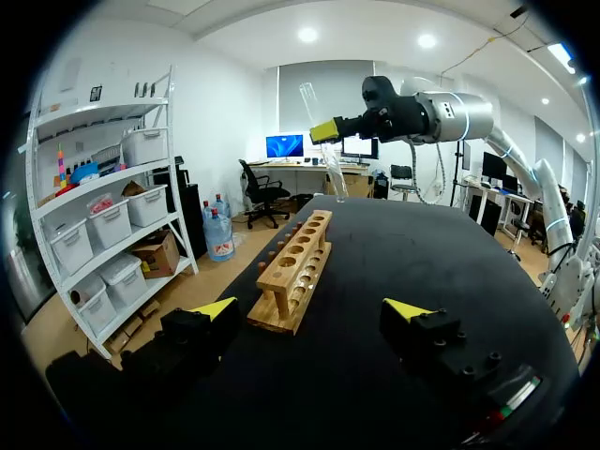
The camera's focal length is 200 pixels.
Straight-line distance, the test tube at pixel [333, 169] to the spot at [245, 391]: 31.3 centimeters.
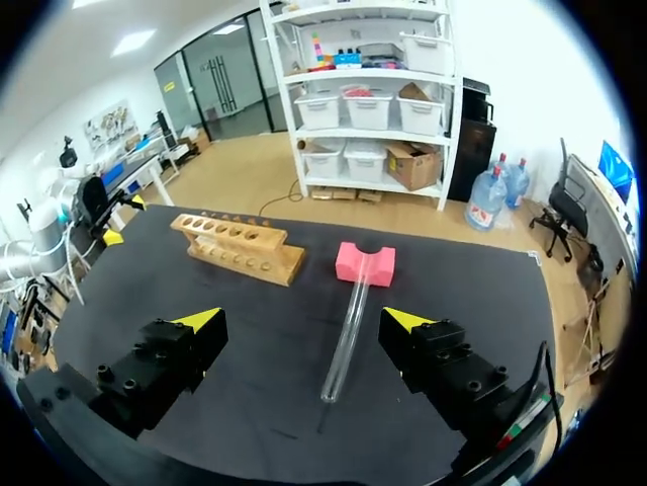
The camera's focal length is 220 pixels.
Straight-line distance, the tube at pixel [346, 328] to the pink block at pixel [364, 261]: 9.9 centimeters.
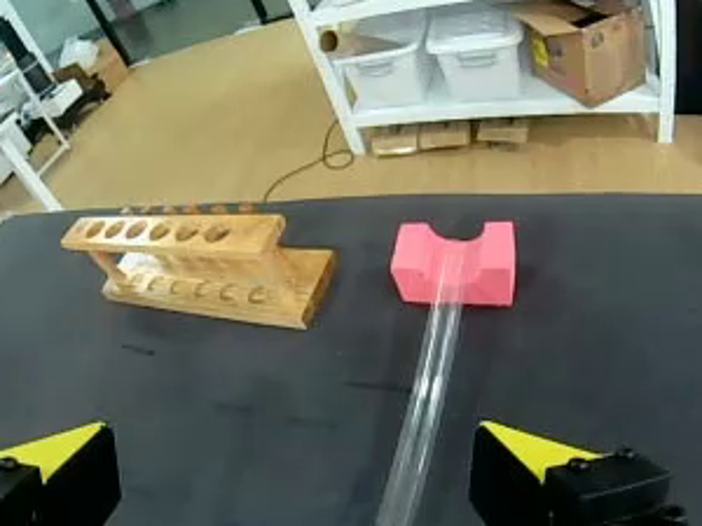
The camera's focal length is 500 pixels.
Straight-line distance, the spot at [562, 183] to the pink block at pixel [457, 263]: 126.1 centimeters.
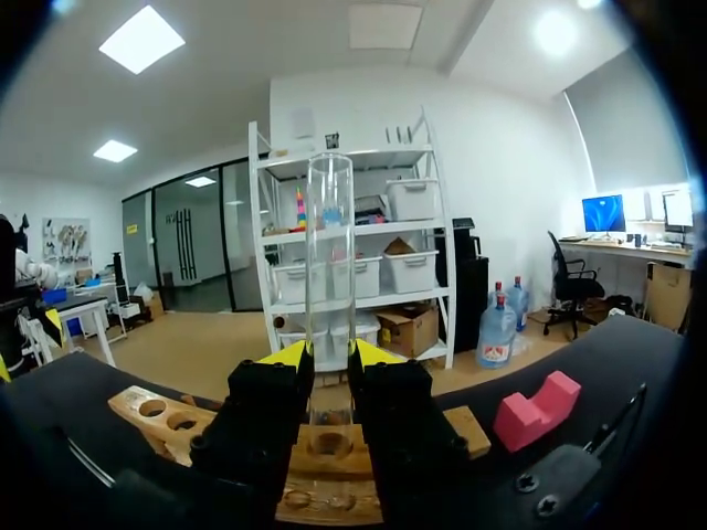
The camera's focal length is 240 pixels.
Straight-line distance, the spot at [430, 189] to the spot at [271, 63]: 178.2 centimeters.
